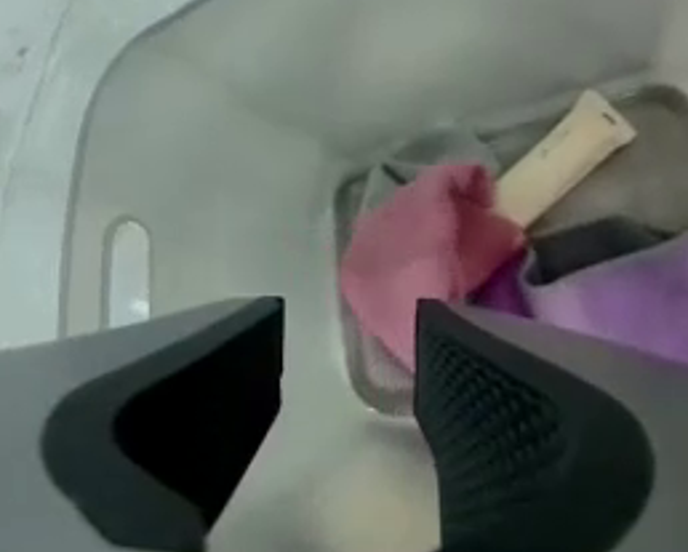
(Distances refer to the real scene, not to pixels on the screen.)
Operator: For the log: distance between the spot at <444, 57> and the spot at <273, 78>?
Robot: 11.3 centimetres
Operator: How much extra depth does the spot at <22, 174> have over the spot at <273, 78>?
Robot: 56.9 centimetres
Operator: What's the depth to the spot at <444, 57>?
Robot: 22.4 centimetres
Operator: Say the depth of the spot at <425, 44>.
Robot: 20.8 centimetres
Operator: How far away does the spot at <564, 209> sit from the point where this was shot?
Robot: 29.1 centimetres
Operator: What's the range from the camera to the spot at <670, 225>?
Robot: 25.7 centimetres
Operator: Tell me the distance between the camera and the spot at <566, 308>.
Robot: 26.6 centimetres
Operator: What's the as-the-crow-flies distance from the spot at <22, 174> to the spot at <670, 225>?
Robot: 115.2 centimetres
